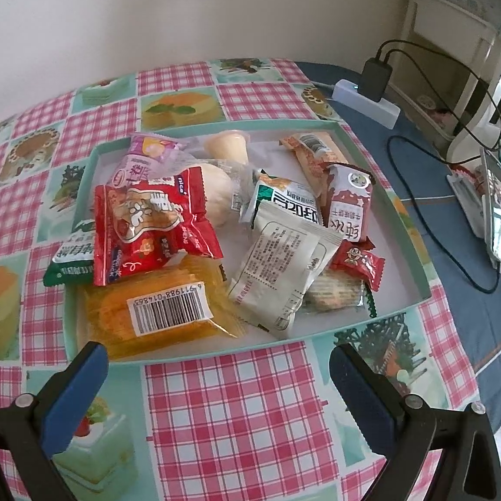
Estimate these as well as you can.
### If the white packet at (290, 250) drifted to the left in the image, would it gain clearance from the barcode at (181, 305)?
no

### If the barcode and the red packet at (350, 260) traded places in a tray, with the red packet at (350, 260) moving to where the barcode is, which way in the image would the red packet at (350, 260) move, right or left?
left

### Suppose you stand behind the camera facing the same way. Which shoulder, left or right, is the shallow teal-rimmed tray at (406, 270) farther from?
left

